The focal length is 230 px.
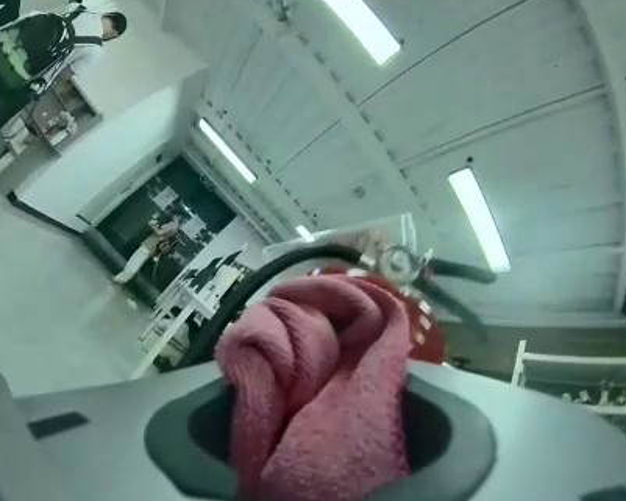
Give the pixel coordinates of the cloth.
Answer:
(316,429)

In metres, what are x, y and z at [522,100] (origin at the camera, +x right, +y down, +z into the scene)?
(1.631, -1.178, 1.243)

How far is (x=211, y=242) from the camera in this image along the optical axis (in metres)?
5.143

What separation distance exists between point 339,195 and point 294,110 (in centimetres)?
138.9

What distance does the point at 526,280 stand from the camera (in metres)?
2.403

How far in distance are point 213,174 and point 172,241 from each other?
1719mm

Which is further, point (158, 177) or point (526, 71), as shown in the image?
point (158, 177)

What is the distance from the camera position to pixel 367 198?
10.460ft

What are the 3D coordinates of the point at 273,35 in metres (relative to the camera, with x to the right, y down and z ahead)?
(-0.429, -2.117, 1.819)

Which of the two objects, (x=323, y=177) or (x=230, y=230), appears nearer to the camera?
(x=323, y=177)

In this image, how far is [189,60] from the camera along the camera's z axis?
2.601 metres

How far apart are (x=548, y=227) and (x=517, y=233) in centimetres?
35.7

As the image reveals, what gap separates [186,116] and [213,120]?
1.868 ft

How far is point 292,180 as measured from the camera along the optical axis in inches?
152.12

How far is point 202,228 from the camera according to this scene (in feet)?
16.739

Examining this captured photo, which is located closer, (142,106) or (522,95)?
(522,95)

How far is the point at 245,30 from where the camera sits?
6.935 ft

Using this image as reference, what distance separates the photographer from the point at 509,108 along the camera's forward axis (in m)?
1.354
